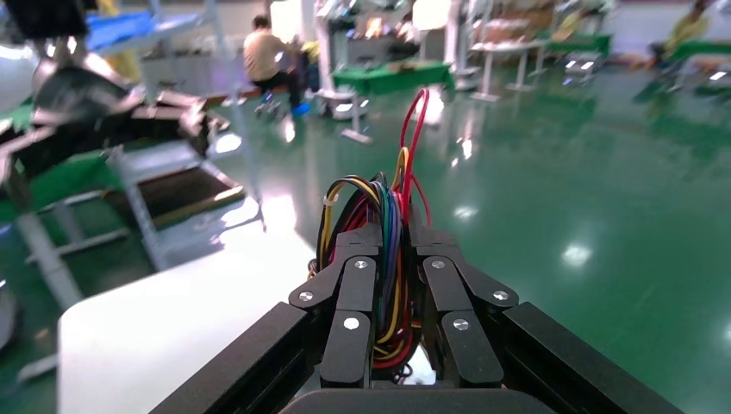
depth from camera for point [603, 122]
A rough figure will do.
=> 373 cm
I wonder if point [215, 264] is further away from the camera than point [532, 211].
=> no
Identify whichever of point [328, 67] and point [577, 200] lies farther from the camera.
=> point [328, 67]
Who is nearer to the camera, point [695, 246] or point [579, 21]?
=> point [695, 246]
